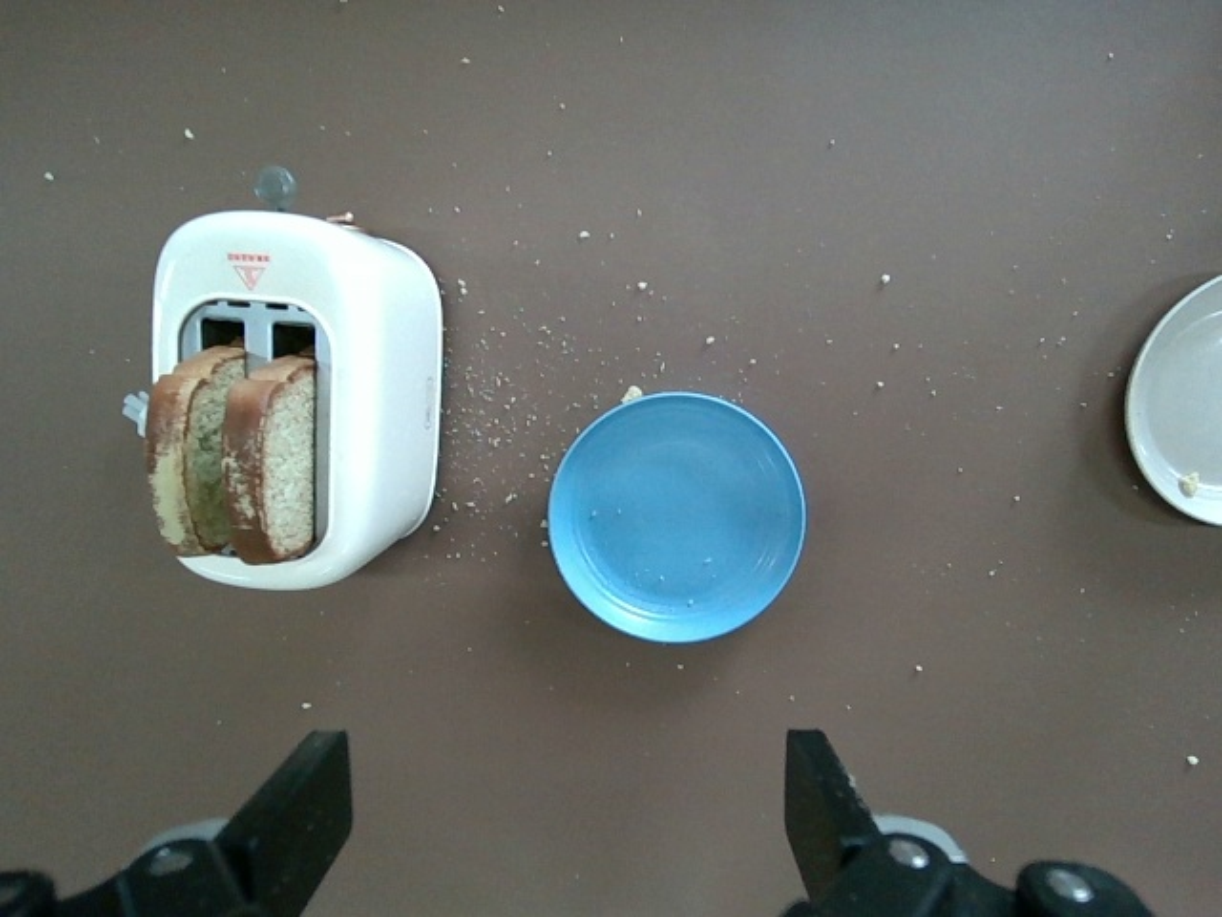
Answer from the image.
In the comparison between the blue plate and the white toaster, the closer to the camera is the white toaster.
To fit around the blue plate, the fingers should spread 20 cm.
